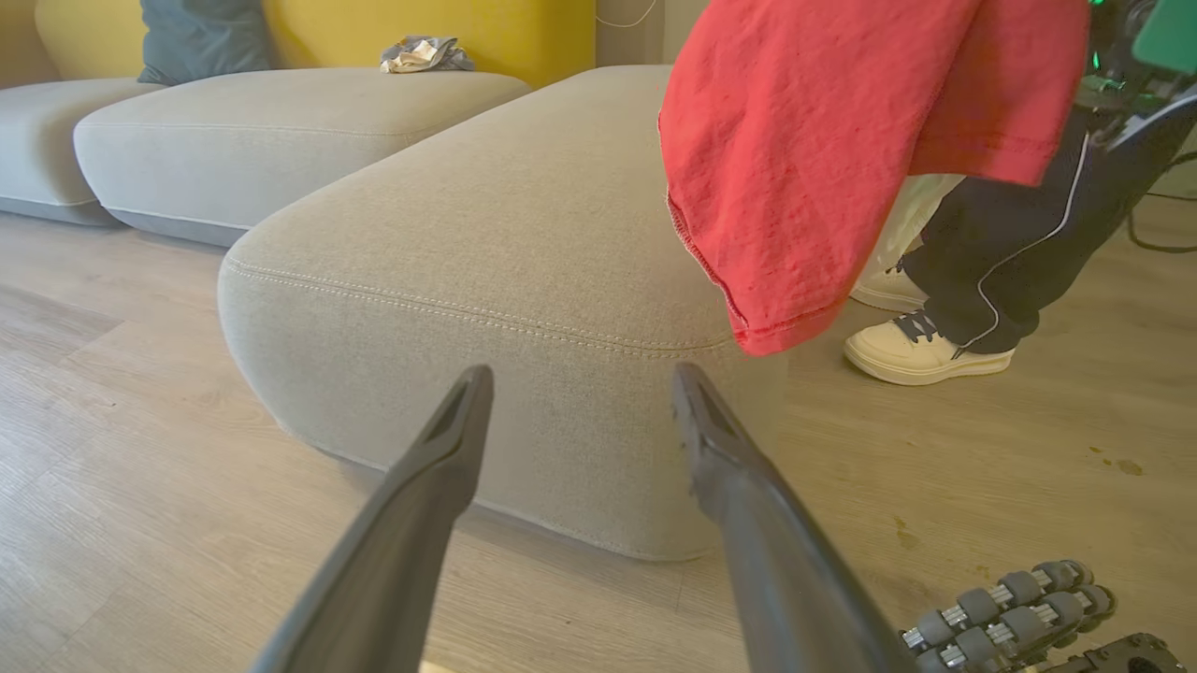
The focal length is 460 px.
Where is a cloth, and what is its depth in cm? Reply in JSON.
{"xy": [422, 52], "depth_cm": 105.3}
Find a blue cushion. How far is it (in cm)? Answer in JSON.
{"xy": [206, 38], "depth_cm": 125.4}
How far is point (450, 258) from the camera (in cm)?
38.3
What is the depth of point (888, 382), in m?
0.756
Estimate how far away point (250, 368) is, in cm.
47.2
